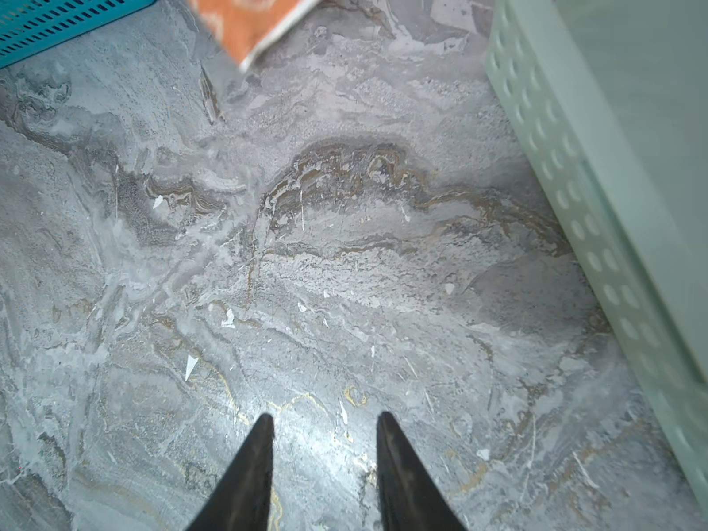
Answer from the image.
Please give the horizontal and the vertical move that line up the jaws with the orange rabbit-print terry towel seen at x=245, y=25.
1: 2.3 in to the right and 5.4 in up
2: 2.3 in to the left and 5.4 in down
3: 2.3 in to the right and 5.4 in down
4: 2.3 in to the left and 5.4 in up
4

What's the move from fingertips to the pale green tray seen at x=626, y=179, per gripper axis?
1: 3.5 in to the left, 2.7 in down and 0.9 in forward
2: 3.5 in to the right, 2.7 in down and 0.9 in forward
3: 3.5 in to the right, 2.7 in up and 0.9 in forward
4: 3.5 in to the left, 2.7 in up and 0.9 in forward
3

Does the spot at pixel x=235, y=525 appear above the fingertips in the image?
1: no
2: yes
1

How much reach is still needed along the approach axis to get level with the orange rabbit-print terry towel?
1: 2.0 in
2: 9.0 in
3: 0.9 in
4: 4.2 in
2

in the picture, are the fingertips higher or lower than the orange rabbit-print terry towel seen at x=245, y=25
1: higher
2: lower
2

